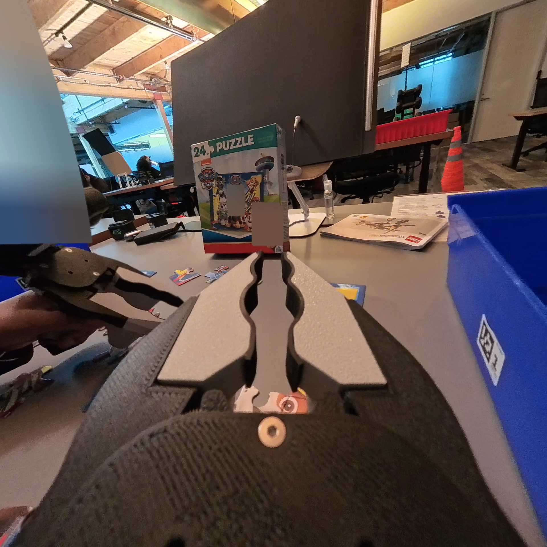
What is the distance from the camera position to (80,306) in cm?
21.8

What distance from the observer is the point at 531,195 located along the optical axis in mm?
218

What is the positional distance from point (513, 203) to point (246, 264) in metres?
0.280

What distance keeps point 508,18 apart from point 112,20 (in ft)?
22.935

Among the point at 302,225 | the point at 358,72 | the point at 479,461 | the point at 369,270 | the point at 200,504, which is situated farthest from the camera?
the point at 302,225

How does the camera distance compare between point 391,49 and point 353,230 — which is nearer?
point 353,230

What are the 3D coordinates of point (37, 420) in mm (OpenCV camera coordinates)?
(-223, 139, 217)

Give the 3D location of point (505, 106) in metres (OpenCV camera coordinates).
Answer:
(4.643, -3.337, 4.591)

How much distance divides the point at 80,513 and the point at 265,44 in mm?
603

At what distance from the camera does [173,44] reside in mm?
4941

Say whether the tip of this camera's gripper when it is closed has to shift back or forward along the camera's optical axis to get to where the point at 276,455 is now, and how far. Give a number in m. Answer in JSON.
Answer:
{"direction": "back", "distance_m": 0.106}

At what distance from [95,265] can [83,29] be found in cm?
663.7

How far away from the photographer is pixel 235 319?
0.274ft

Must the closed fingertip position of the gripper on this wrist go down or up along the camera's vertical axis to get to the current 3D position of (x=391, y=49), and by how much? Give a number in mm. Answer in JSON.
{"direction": "up", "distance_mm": 4563}

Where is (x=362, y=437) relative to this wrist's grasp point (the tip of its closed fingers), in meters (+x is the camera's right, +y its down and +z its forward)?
(0.019, 0.050, -0.103)

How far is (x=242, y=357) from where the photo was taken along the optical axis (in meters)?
0.070

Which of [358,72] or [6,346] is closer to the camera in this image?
[6,346]

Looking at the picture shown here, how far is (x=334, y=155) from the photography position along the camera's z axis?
1.291 feet

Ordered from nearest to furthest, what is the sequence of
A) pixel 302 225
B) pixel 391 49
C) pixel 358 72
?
1. pixel 358 72
2. pixel 302 225
3. pixel 391 49

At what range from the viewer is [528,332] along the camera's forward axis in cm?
11.0

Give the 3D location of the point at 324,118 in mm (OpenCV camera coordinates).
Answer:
(86, -265, 392)

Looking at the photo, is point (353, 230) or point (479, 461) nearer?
point (479, 461)

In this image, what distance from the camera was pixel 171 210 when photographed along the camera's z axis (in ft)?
9.656

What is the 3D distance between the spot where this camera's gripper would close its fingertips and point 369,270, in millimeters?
231

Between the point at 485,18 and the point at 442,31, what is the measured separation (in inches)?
25.34

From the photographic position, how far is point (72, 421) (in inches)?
8.24

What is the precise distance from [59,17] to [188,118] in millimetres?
5747
